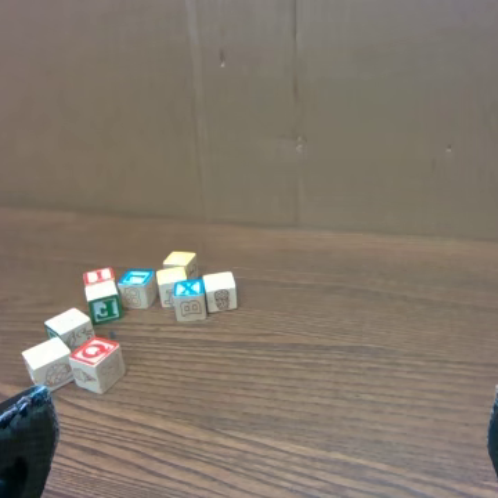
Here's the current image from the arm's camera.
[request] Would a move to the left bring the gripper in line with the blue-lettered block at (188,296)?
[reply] Yes
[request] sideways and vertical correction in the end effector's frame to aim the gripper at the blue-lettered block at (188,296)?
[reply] Left by 8.1 centimeters and down by 15.5 centimeters.
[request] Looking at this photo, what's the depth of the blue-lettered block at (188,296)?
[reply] Roughly 43.8 centimeters.
